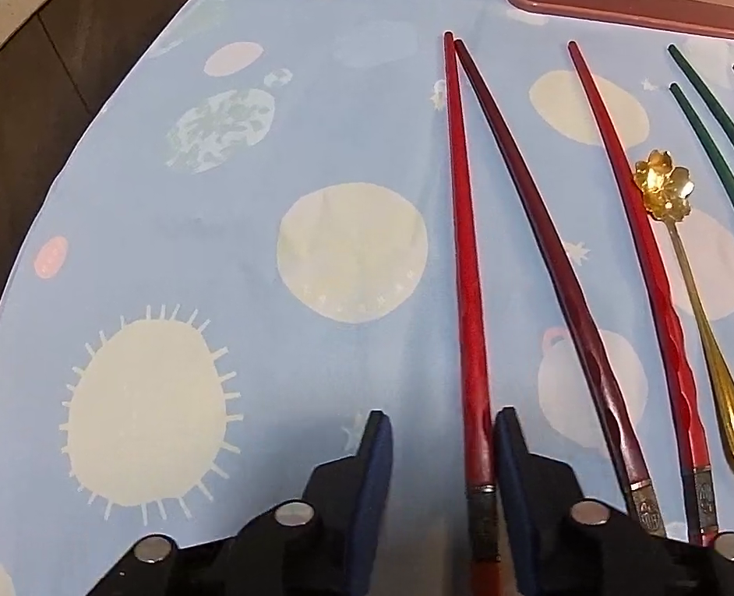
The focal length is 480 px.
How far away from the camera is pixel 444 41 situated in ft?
0.67

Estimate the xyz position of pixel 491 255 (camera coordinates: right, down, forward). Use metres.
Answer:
(0.039, -0.013, 0.148)

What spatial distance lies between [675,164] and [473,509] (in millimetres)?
154

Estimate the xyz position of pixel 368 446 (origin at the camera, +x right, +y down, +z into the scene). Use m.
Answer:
(0.000, 0.033, 0.104)

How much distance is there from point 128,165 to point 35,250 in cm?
5.7

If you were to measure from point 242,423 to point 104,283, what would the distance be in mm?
81

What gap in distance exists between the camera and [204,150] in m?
0.19

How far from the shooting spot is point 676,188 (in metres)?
0.15

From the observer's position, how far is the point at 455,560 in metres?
0.11

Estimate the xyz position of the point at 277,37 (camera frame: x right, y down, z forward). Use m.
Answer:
(-0.051, -0.135, 0.222)

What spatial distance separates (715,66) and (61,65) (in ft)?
1.79

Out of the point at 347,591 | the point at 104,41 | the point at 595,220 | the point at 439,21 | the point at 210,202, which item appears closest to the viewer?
the point at 347,591

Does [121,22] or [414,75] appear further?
[121,22]

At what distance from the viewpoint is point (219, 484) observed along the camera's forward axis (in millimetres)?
124

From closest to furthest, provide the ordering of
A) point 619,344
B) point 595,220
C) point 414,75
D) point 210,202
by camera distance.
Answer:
point 619,344
point 595,220
point 210,202
point 414,75

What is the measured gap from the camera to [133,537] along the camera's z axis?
118mm

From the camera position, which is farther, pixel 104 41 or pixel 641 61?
pixel 104 41

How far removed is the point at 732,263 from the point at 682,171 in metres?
0.04

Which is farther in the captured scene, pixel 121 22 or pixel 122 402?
pixel 121 22

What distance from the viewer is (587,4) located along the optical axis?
0.689 ft

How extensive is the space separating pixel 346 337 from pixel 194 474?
0.200 ft

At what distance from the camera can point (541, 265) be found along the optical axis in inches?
5.71

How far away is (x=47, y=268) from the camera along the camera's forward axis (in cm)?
17.0
